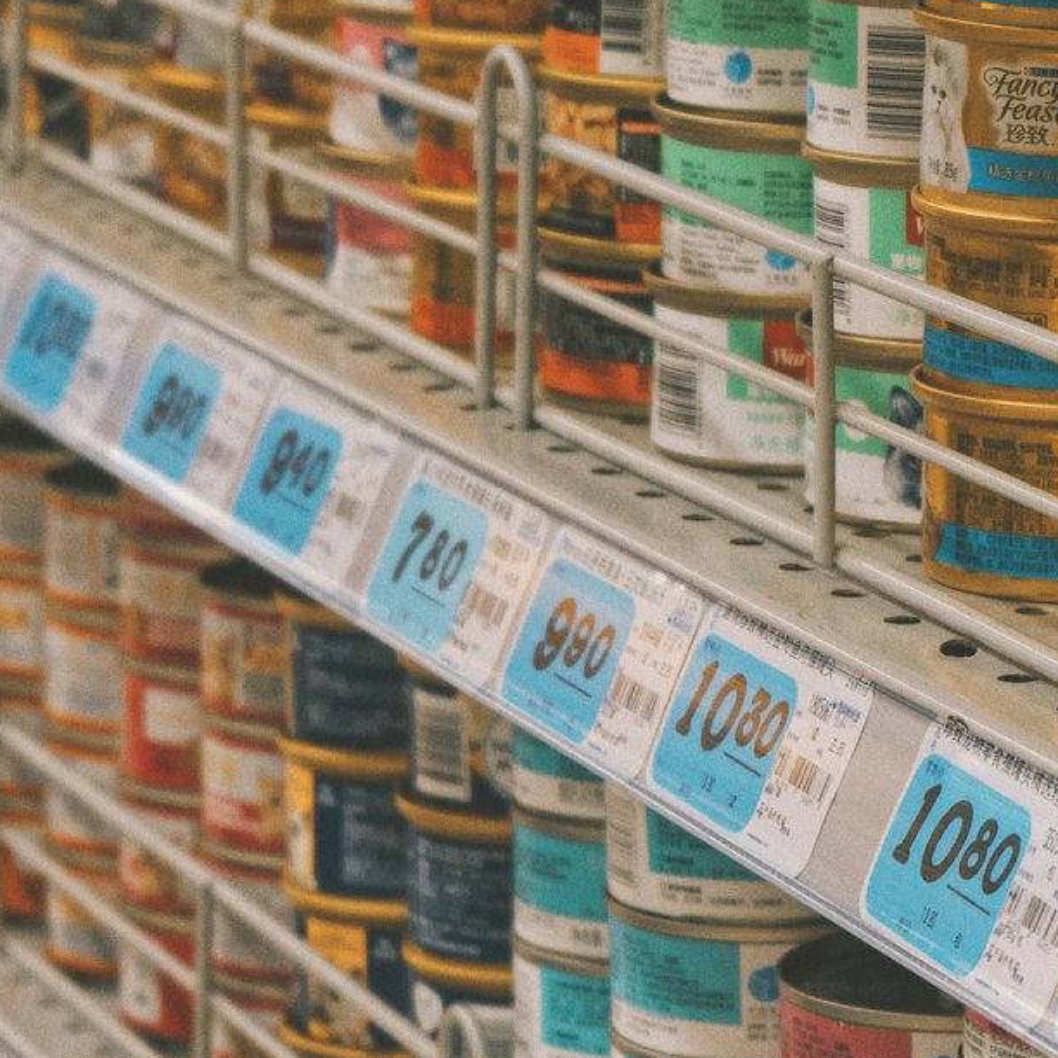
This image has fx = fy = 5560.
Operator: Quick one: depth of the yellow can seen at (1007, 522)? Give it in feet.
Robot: 4.9 ft
